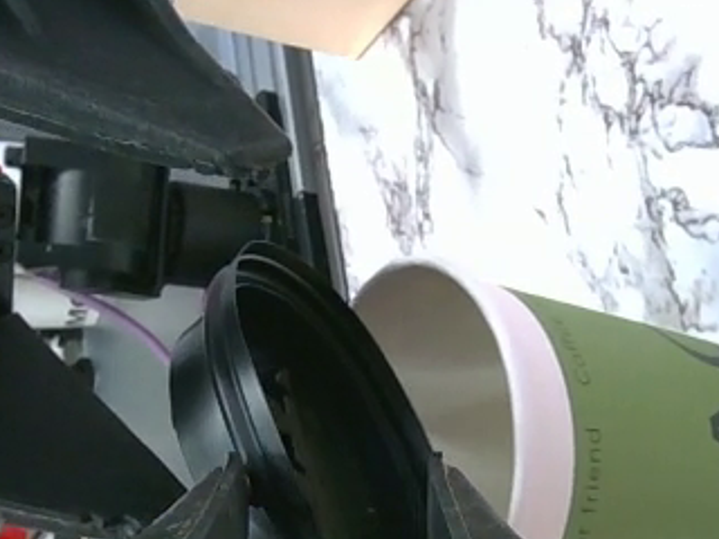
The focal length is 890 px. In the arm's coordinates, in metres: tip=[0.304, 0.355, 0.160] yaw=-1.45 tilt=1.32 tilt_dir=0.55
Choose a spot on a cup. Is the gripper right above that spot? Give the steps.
Cup: at (643, 454)
Spot straight below the gripper: (587, 495)
Error right in the image ≈ 0.003 m
Error up in the image ≈ 0.009 m
Image right, in the arm's axes = (cos(yaw), sin(yaw)) = (cos(-1.45), sin(-1.45)) = (0.121, -0.993)
Image up, in the arm's axes = (-sin(yaw), cos(yaw)) = (0.993, 0.121)
Move = error right * image right + error up * image up = 0.003 * (0.121, -0.993) + 0.009 * (0.993, 0.121) = (0.009, -0.002) m
New position = tip + move = (0.304, 0.355) + (0.009, -0.002) = (0.313, 0.353) m
Length of the move = sqrt(0.009^2 + (-0.002)^2) = 0.009 m
Lined up (within 0.02 m)? 0.009 < 0.02, so yes
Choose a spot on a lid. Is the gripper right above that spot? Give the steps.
Lid: at (268, 337)
Spot straight below the gripper: (587, 495)
Error right in the image ≈ -0.029 m
Error up in the image ≈ 0.033 m
Image right, in the arm's axes = (cos(yaw), sin(yaw)) = (cos(-1.45), sin(-1.45)) = (0.121, -0.993)
Image up, in the arm's axes = (-sin(yaw), cos(yaw)) = (0.993, 0.121)
Move = error right * image right + error up * image up = -0.029 * (0.121, -0.993) + 0.033 * (0.993, 0.121) = (0.029, 0.033) m
New position = tip + move = (0.304, 0.355) + (0.029, 0.033) = (0.333, 0.388) m
Length of the move = sqrt(0.029^2 + 0.033^2) = 0.044 m
Lined up (within 0.02 m)? 0.044 >= 0.02, so no
